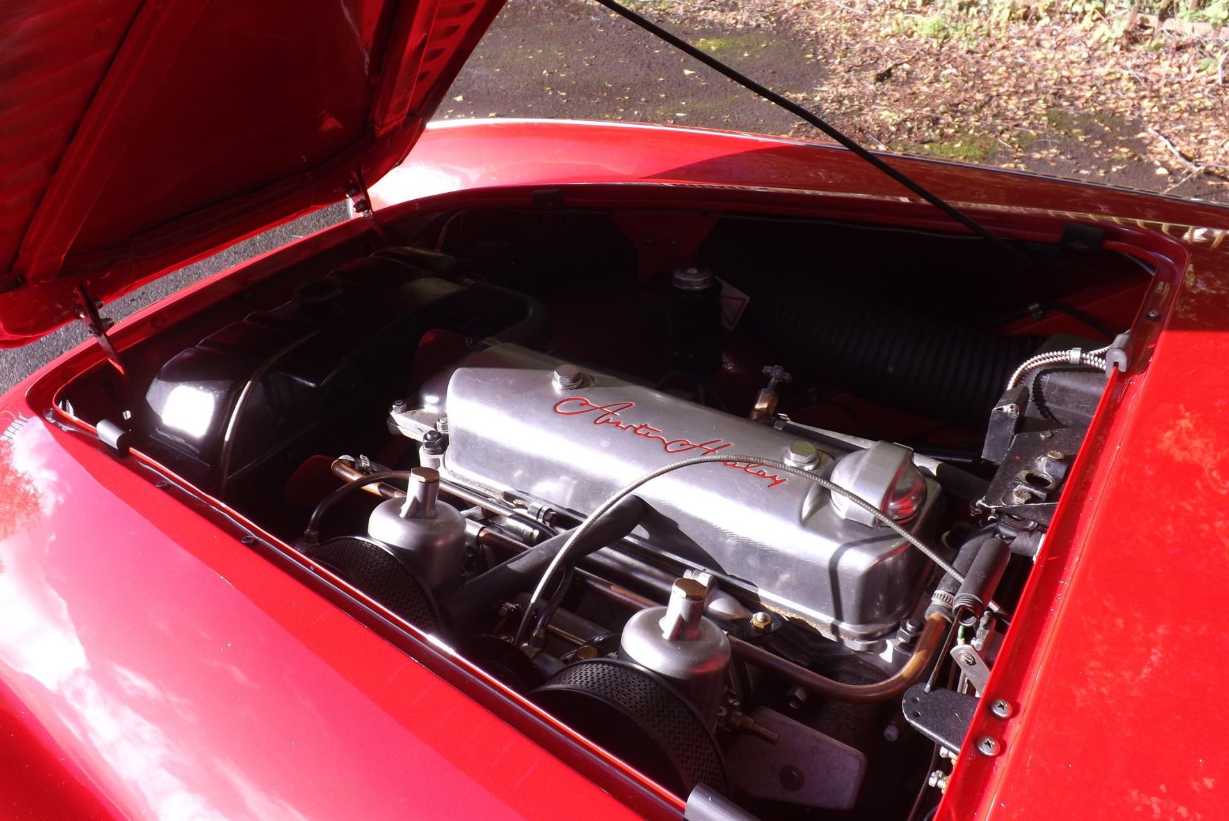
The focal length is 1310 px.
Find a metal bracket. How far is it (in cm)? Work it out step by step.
Pixel: (97, 326)
Opposite edges: (77, 285), (123, 375)
Size in the image = √((123 − 77)² + (375 − 285)²) = 101 px
Real size ≈ 8.6 cm
Distance from the camera = focal length × real size / size in the image = 1310 × 8.6 / 101 = 111.5 cm
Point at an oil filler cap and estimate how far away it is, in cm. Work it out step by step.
Pixel: (879, 483)
Opposite edges: (833, 482), (924, 481)
Size in the image = √((924 − 833)² + (482 − 481)²) = 91 px
Real size ≈ 7.0 cm
Distance from the camera = focal length × real size / size in the image = 1310 × 7.0 / 91 = 100.8 cm
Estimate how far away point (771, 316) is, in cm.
140.9
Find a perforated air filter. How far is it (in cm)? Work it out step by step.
Pixel: (635, 720)
Opposite edges: (557, 674), (726, 779)
Size in the image = √((726 − 557)² + (779 − 674)²) = 199 px
Real size ≈ 13.6 cm
Distance from the camera = focal length × real size / size in the image = 1310 × 13.6 / 199 = 89.5 cm
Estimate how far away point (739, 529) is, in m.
1.050
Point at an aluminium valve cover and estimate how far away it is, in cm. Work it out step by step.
Pixel: (687, 501)
Opposite edges: (429, 380), (920, 586)
Size in the image = √((920 − 429)² + (586 − 380)²) = 532 px
Real size ≈ 44.9 cm
Distance from the camera = focal length × real size / size in the image = 1310 × 44.9 / 532 = 110.6 cm
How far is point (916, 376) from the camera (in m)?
1.311
